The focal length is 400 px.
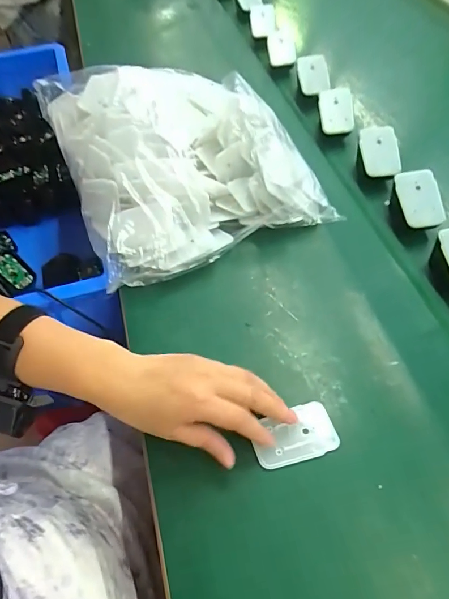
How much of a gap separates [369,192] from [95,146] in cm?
33.1

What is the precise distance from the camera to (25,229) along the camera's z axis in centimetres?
67.9

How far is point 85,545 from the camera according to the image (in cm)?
31.8

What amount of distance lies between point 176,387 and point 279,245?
0.244 m

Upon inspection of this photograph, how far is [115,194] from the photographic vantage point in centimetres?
45.6

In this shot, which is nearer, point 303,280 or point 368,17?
point 303,280

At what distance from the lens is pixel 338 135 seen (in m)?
0.577

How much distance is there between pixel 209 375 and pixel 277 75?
58.1 cm

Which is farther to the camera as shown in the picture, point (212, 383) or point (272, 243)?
point (272, 243)

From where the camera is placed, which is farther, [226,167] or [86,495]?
[226,167]

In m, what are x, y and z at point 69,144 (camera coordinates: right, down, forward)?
(-0.198, -0.188, 0.512)

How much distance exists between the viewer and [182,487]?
33.4 centimetres

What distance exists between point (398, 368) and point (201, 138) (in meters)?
0.331

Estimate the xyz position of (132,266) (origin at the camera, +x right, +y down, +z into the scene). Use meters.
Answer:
(-0.099, -0.030, 0.420)

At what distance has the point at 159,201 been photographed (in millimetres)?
442

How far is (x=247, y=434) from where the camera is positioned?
0.999ft

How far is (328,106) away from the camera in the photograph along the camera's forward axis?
1.863ft

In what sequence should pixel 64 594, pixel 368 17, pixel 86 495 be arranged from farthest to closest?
pixel 368 17 → pixel 86 495 → pixel 64 594

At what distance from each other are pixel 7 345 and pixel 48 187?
0.454 m

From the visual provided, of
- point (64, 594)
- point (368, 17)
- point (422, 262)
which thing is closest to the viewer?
point (64, 594)

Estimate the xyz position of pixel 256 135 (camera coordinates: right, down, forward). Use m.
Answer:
(0.030, -0.170, 0.455)

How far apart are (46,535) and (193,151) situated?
427mm

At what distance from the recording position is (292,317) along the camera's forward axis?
41.2 centimetres
